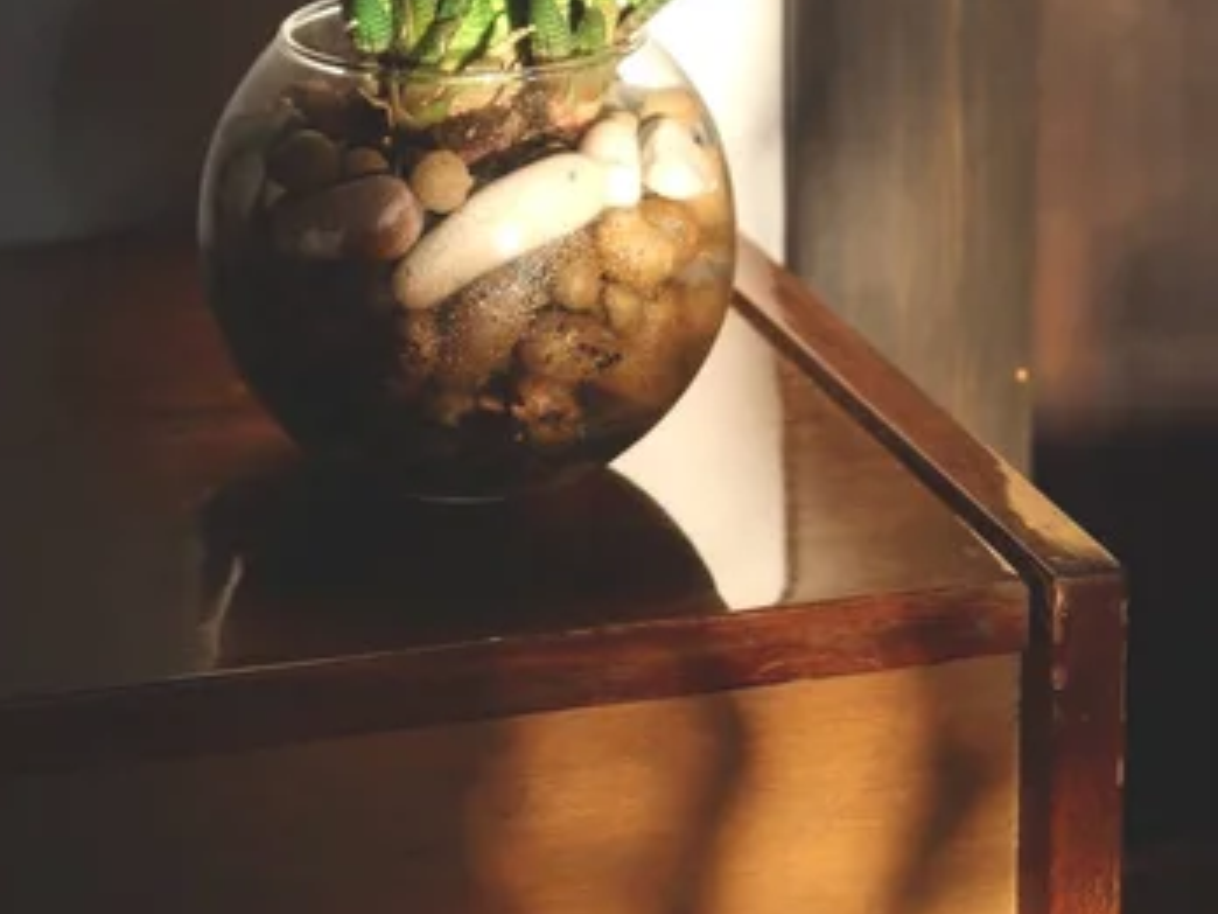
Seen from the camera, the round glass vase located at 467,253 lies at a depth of 38.7 in.
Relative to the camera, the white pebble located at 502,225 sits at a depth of 38.7 in.
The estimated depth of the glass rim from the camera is 39.2 in.
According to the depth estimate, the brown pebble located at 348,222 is 39.0 in from the camera.
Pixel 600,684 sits 38.0 in from the camera.
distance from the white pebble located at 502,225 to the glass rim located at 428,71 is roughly 1.6 in
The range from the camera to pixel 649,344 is 39.7 in.
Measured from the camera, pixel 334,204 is 39.1 in away.
